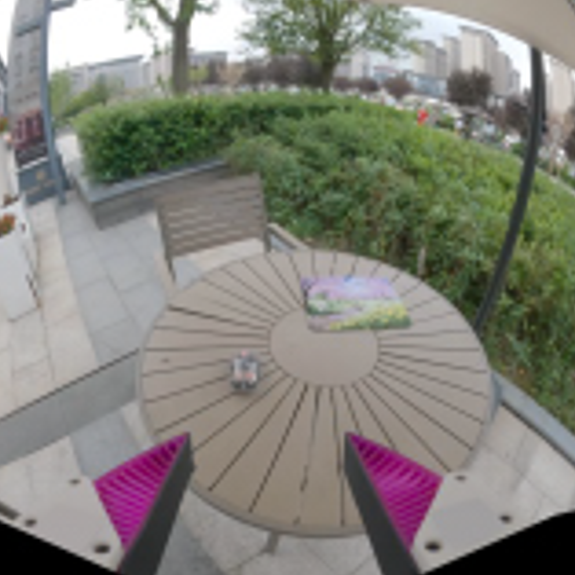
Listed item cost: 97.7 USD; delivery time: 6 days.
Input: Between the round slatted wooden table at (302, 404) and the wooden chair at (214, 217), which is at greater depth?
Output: My answer is the wooden chair.
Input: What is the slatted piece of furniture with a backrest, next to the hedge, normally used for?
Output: Sitting on
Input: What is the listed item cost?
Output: The listed item cost is 97.7 USD.
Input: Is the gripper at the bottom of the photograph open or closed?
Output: It is open
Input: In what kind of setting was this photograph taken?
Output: An outdoor patio beside a hedge
